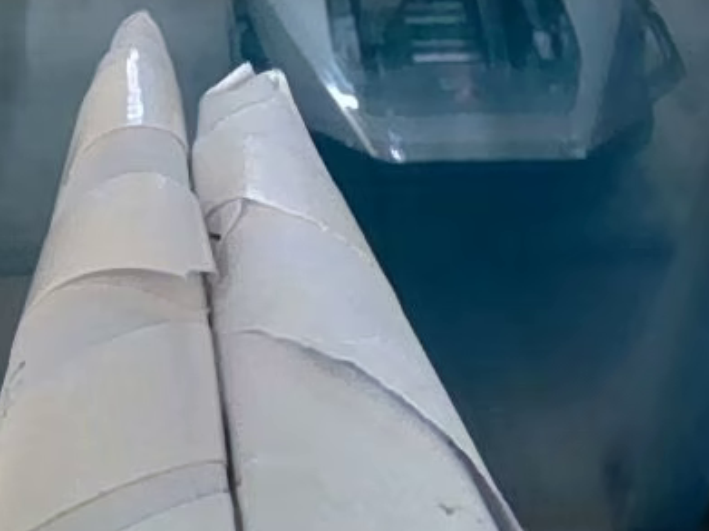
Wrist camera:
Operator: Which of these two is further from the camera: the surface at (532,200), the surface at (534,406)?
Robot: surface at (534,406)
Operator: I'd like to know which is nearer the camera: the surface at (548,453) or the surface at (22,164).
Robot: surface at (22,164)
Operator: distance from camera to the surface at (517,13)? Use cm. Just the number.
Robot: 74.3
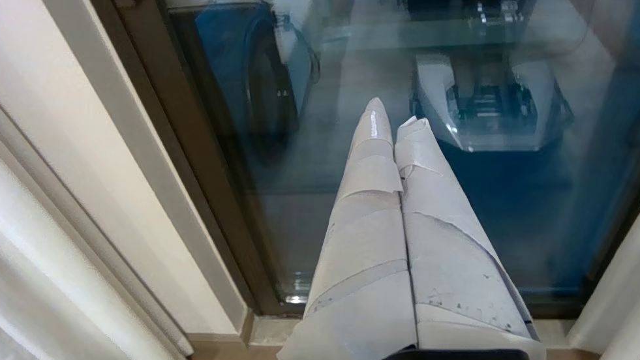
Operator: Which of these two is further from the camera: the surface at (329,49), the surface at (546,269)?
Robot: surface at (546,269)
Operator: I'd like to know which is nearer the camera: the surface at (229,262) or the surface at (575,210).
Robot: surface at (575,210)
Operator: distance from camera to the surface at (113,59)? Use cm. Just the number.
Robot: 67.3
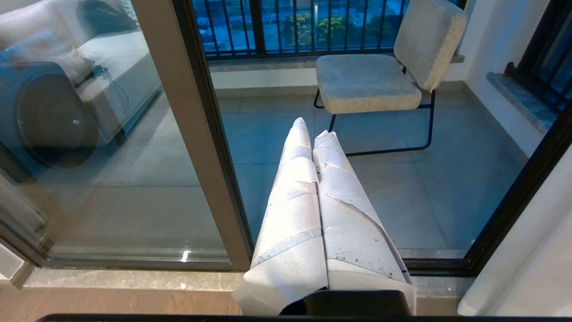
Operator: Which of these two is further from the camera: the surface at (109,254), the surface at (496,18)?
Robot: surface at (496,18)
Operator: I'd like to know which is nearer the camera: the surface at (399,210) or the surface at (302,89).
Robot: surface at (399,210)
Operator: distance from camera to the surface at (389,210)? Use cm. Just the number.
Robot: 127.3
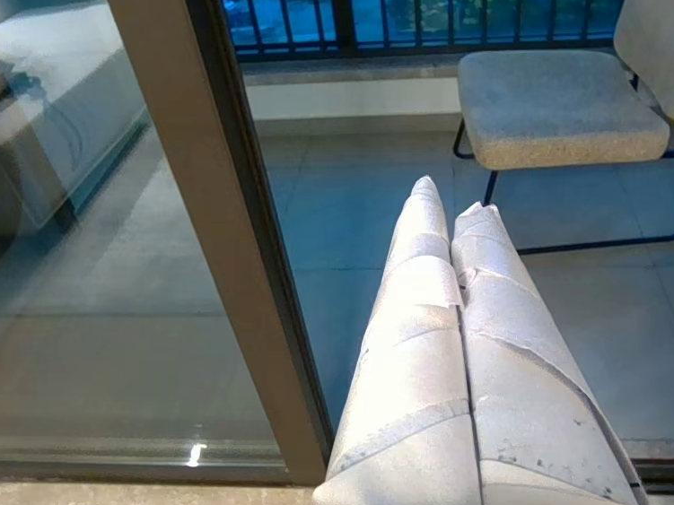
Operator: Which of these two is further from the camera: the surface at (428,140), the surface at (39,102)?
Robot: surface at (428,140)
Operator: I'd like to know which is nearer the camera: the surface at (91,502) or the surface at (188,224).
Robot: surface at (188,224)
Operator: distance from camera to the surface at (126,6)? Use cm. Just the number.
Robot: 54.5
